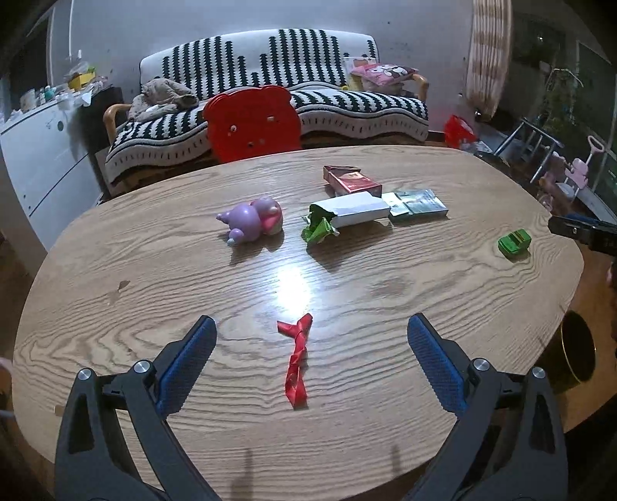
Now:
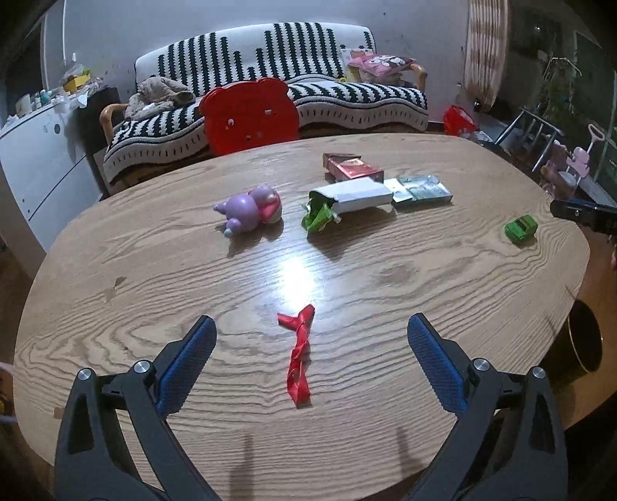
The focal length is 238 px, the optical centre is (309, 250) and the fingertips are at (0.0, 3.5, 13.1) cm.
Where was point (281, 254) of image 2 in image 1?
[281, 264]
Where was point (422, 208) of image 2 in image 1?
[418, 222]
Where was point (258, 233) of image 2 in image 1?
[259, 243]
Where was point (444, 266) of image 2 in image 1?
[439, 278]
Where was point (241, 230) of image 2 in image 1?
[244, 240]
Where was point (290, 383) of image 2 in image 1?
[288, 386]
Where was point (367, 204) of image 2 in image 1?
[365, 218]
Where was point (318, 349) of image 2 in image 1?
[315, 356]
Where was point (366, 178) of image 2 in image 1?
[364, 192]
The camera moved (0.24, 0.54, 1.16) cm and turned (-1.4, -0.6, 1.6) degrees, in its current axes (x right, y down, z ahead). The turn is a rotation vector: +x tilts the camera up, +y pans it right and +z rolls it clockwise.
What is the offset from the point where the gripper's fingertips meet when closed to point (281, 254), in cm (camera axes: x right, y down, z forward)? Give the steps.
Same point in image 1: (281, 264)
Lens distortion: small
Without the rotation = (281, 264) rotated by (1.4, 0.6, -1.6) degrees = (284, 259)
Disparity in y = 259 - 254 = 5 px, too small to triangulate
Depth ≈ 24.2 cm
Right of the camera = (x - centre x) × depth / focal length = (281 - 309) × 24.2 / 238 = -2.8 cm
Down from the camera = (y - centre y) × depth / focal length = (254 - 250) × 24.2 / 238 = 0.4 cm
From the fingertips = (right, down, depth) - fingertips = (-2.8, 0.4, 24.2) - (0.0, 3.5, 13.1) = (-2.8, -3.1, 11.1) cm
Would the fingertips close on that exact spot? no
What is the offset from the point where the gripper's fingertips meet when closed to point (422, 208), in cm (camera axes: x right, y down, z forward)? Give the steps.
Same point in image 1: (418, 222)
Lens distortion: small
Without the rotation = (418, 222) rotated by (1.4, 0.6, -1.6) degrees = (420, 213)
Disparity in y = 213 - 208 = 5 px, too small to triangulate
Depth ≈ 29.3 cm
Right of the camera ≈ 15.3 cm
Down from the camera ≈ -5.6 cm
From the fingertips = (right, down, depth) - fingertips = (15.3, -5.6, 29.3) - (0.0, 3.5, 13.1) = (15.3, -9.1, 16.2) cm
Would the fingertips close on that exact spot? no
